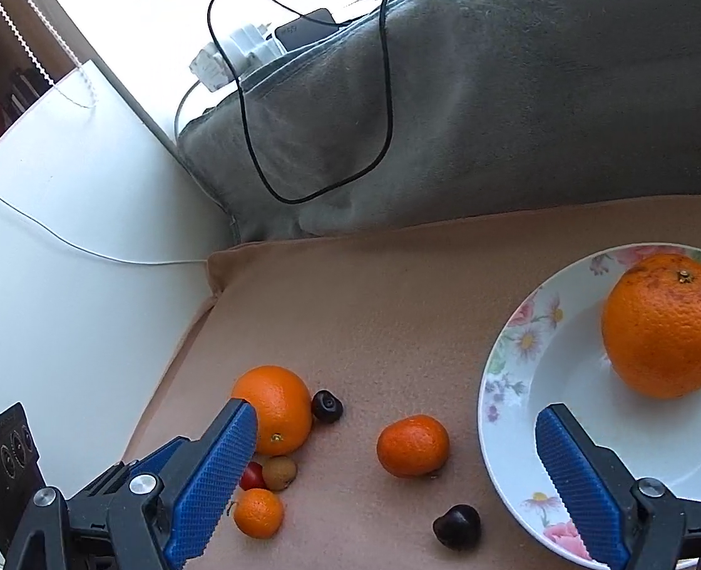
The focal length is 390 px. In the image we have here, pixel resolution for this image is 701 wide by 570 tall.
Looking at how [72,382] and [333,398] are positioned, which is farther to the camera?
[72,382]

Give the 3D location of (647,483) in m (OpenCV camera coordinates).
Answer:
(0.064, 0.043, 0.057)

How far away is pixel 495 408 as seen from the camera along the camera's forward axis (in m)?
0.183

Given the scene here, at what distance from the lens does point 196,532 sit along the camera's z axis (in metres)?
0.068

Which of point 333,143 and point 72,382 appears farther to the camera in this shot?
point 72,382

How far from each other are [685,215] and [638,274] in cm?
10.8

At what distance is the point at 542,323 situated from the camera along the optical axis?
0.202m

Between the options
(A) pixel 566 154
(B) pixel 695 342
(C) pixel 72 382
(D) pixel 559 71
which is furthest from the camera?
(C) pixel 72 382

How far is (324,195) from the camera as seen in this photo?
388 millimetres

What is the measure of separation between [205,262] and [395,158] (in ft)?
1.122

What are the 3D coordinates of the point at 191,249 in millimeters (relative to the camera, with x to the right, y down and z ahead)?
(-224, -51, 510)

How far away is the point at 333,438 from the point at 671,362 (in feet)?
0.733

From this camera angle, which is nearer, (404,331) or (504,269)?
(504,269)

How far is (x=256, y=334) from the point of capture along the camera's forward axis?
413 millimetres

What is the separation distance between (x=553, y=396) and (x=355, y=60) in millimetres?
258

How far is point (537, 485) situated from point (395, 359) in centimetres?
14.9

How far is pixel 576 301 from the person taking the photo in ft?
0.649

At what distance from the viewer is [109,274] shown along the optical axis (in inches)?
16.54

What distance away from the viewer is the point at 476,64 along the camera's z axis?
7.77 inches

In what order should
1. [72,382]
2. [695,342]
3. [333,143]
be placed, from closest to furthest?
[695,342]
[333,143]
[72,382]

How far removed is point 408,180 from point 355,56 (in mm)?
106

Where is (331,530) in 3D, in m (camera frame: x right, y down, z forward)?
(-0.016, 0.157, 0.213)

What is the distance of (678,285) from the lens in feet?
0.411
